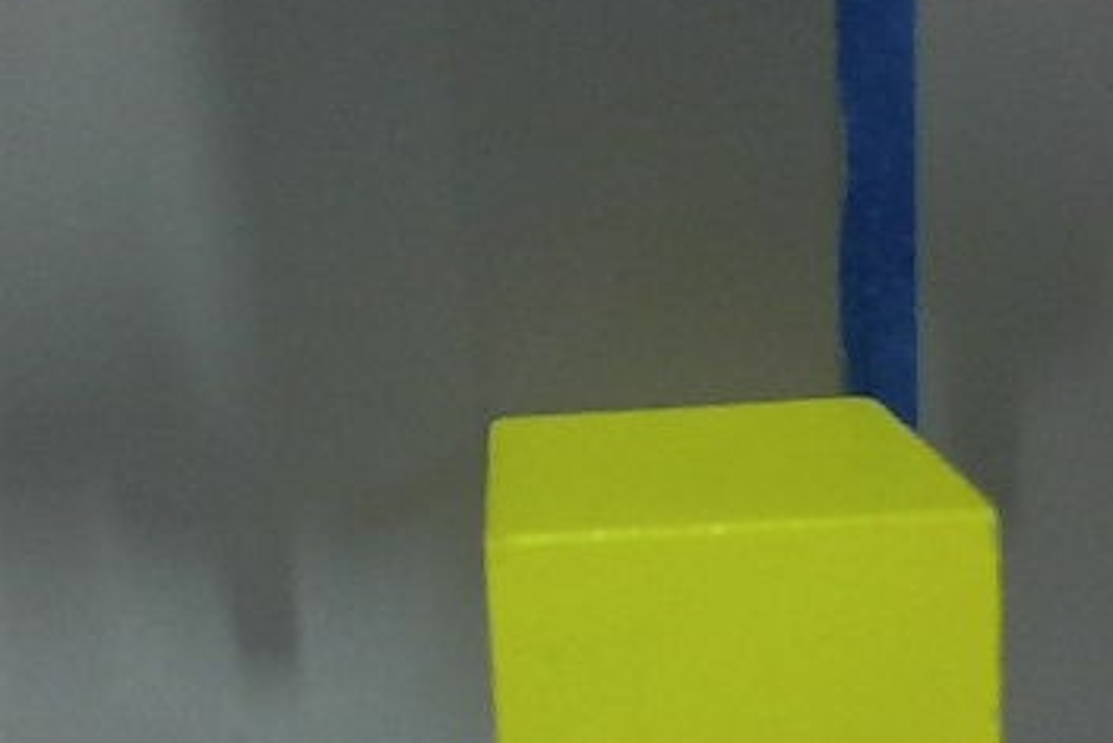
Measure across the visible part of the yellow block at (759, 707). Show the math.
Physical span ≈ 5.0 cm
Edge pixels: (493, 723), (1001, 694)
Apparent span = √((1001 - 493)² + (723 - 694)²) = 509 px
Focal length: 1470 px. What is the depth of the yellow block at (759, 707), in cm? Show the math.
Depth = focal length × physical span / apparent span = 1470 × 5.0 / 509 = 14.4 cm
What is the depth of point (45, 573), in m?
0.188
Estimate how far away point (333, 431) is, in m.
0.187
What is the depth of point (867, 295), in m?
0.187
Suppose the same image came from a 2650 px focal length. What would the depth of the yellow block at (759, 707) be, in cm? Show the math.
Depth = focal length × physical span / apparent span = 2650 × 5.0 / 509 = 26.0 cm
